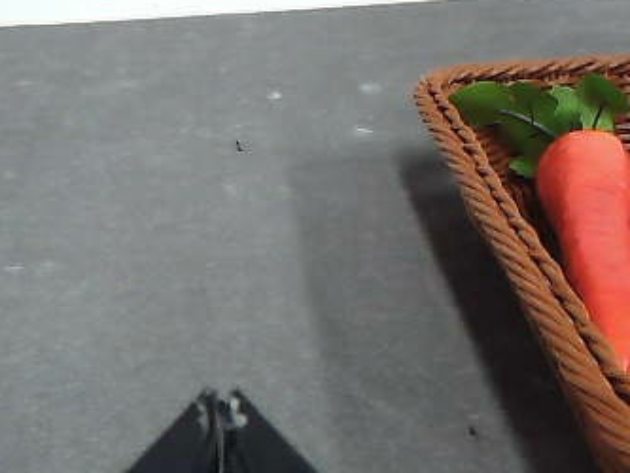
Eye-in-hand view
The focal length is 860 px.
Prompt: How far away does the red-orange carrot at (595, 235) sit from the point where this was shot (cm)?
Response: 33.9 cm

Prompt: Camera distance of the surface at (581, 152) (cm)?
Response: 37.6 cm

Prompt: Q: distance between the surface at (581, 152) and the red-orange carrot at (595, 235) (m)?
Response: 0.051 m

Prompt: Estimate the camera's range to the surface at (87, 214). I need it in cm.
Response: 43.1 cm

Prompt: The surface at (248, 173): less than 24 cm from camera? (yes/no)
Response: No

